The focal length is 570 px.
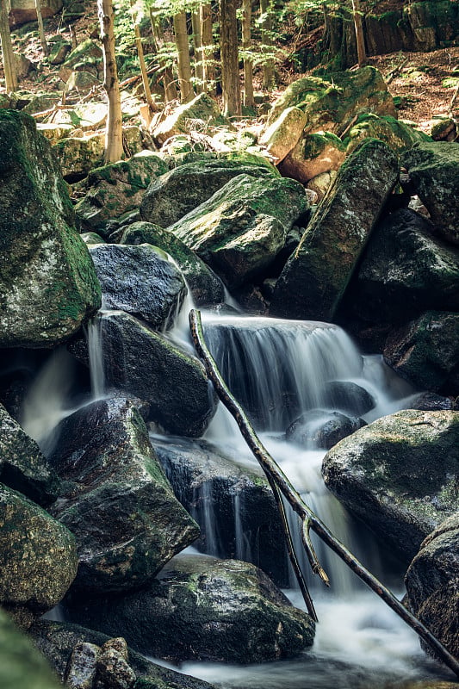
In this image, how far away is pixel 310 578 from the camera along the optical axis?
5.14 m

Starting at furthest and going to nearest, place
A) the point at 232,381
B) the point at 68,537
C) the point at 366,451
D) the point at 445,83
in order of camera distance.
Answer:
the point at 445,83 > the point at 232,381 > the point at 366,451 > the point at 68,537

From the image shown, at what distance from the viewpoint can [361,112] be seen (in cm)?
1811

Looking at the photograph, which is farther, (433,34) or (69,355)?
(433,34)

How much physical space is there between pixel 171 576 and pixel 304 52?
91.4ft

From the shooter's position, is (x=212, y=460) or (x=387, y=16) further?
(x=387, y=16)

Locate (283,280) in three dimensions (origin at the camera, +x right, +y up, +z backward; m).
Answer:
(0.84, 0.99, -8.77)

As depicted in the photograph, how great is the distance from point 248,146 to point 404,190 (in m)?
7.02

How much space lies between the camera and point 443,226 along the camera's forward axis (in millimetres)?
8102

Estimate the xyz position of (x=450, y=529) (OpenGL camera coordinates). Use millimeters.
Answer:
(1591, -1328, -4086)

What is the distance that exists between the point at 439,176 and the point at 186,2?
1065 centimetres

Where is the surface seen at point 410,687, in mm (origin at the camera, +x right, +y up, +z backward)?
(1100, -2088, -3459)

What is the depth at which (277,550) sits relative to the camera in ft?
16.8

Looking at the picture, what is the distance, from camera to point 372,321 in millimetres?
8734

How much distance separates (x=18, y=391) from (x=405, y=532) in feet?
12.6

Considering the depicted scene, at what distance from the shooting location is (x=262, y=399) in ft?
24.0

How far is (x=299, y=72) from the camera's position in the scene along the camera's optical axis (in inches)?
1037

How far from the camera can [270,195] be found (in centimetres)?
992

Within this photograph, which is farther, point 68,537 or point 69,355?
point 69,355

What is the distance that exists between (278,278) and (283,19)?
2392cm

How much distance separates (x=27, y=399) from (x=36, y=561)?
8.54ft

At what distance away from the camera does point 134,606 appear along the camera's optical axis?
3.90 m

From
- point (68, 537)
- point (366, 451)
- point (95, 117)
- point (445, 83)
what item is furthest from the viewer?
point (445, 83)
